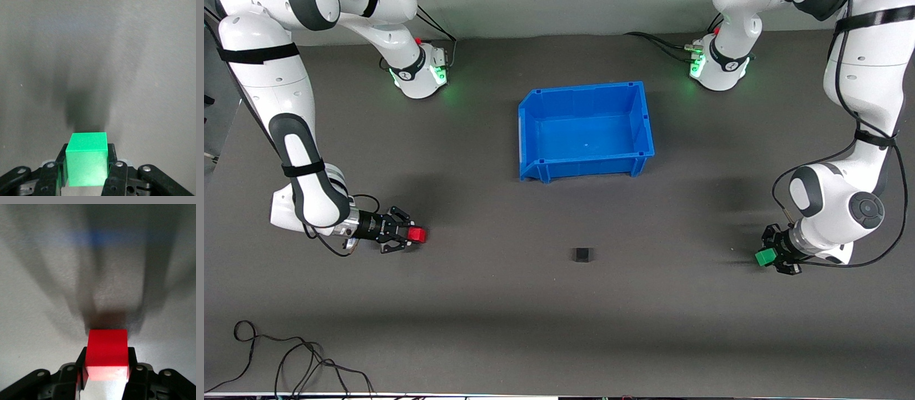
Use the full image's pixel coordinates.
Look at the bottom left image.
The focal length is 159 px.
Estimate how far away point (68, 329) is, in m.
0.146
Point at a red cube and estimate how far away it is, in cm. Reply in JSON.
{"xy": [107, 354], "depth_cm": 12.9}
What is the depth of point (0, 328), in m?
0.140
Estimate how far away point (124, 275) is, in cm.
10.2
